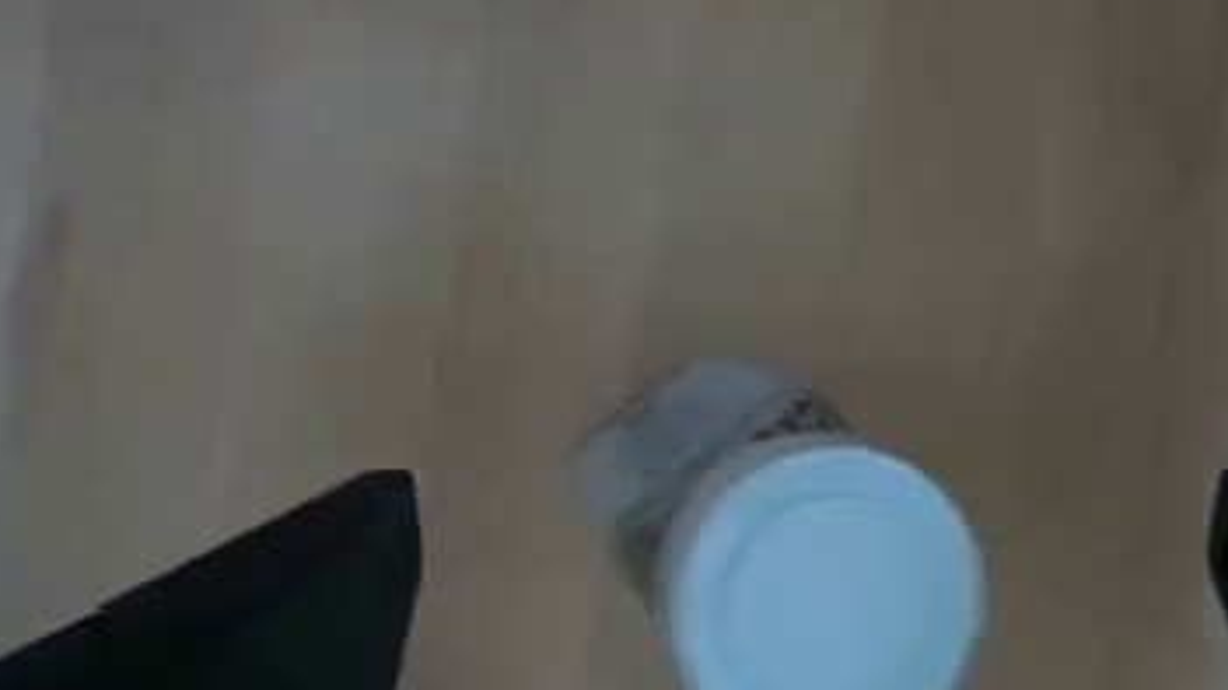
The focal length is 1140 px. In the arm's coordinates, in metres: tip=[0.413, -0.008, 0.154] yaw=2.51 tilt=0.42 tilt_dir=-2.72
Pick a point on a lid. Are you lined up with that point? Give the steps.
Lid: at (827, 590)
Going straight down, the gripper lands at: (613, 404)
Gap right in the image ≈ 0.017 m
Gap up in the image ≈ -0.020 m
Image right, in the arm's axes = (cos(yaw), sin(yaw)) = (cos(2.51), sin(2.51)) = (-0.807, 0.590)
Image up, in the arm's axes = (-sin(yaw), cos(yaw)) = (-0.590, -0.807)
Move = gap right × image right + gap up × image up = 0.017 × (-0.807, 0.590) + (-0.020) × (-0.590, -0.807) = (-0.002, 0.026) m
New position = tip + move = (0.413, -0.008) + (-0.002, 0.026) = (0.411, 0.018) m
Distance to move = √((-0.002)² + 0.026²) = 0.026 m
Lined up (within 0.02 m)? 0.026 ≥ 0.02, so no
